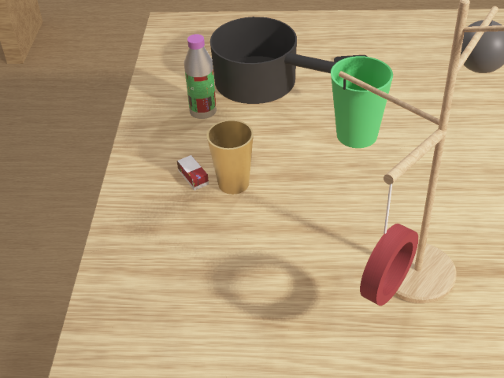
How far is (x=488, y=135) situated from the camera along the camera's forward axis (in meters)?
1.372

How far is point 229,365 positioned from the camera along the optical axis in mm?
1035

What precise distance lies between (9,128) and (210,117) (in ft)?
5.680

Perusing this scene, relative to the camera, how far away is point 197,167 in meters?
1.299

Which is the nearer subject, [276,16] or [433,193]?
[433,193]

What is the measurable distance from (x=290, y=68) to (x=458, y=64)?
0.594 meters

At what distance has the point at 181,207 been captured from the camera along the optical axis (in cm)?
126.5

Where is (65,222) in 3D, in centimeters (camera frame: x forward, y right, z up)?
(254.6, -63.3, -11.4)

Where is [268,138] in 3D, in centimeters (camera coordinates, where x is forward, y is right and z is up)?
(138.9, 3.0, 9.4)

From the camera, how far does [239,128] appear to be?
1.258m

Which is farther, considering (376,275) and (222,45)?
(222,45)

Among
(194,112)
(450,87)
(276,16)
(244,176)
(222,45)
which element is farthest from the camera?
(276,16)

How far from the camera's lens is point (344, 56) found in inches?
61.46

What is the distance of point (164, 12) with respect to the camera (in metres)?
1.732

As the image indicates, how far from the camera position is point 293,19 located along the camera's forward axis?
1.691 meters

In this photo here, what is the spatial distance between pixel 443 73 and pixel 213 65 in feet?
1.527

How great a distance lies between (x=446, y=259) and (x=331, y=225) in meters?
0.191
